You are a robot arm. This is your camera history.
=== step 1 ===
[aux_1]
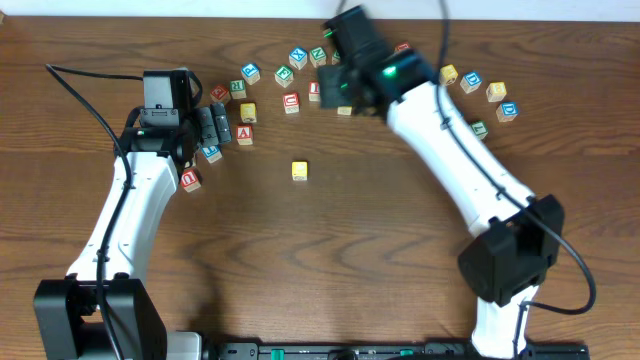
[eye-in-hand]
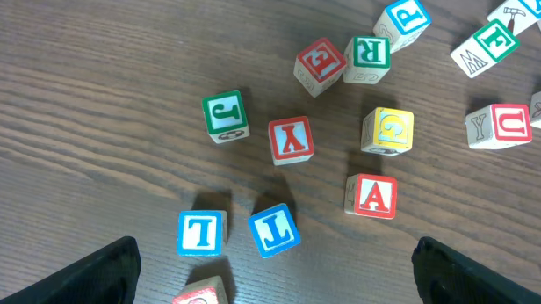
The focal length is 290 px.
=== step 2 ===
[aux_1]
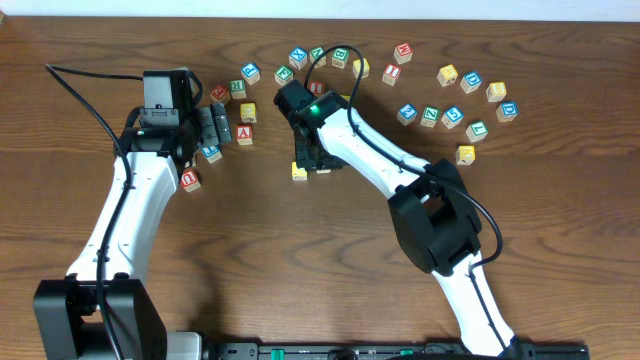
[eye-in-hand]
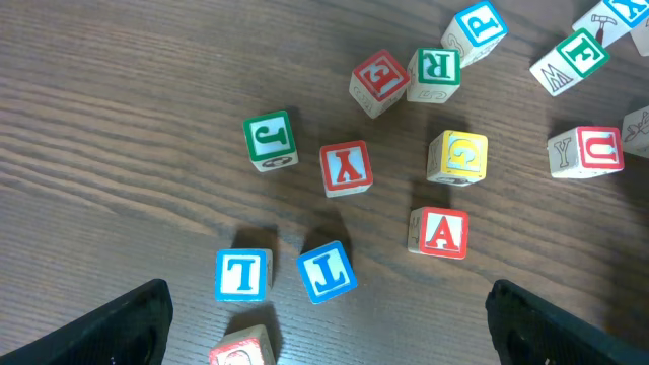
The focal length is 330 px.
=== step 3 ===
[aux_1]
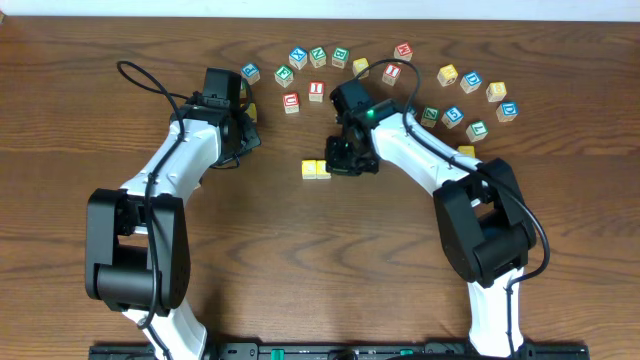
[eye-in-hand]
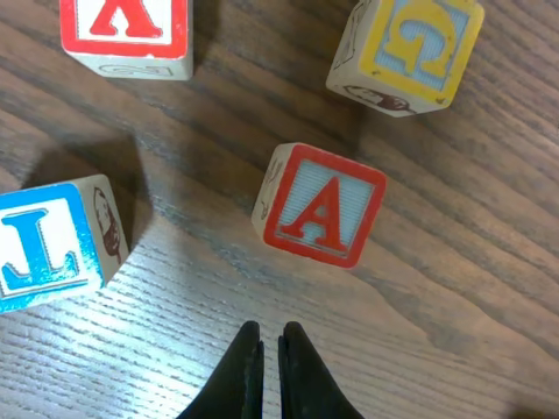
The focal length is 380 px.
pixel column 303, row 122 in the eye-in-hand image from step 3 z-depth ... 13.2cm
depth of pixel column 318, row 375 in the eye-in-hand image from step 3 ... 7.0cm
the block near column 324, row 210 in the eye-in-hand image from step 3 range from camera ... 10.7cm
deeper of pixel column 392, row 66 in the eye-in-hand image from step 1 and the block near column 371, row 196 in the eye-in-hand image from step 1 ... pixel column 392, row 66 in the eye-in-hand image from step 1
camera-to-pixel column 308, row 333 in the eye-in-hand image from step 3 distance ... 14.5cm
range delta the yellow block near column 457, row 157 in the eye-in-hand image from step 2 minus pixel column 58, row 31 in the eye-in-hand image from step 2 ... -4.1cm
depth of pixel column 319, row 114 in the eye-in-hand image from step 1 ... 24.8cm
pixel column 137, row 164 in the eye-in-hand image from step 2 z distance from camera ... 24.0cm
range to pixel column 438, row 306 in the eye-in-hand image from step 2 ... 22.9cm
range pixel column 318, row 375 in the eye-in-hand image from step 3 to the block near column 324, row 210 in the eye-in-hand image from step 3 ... 4.8cm
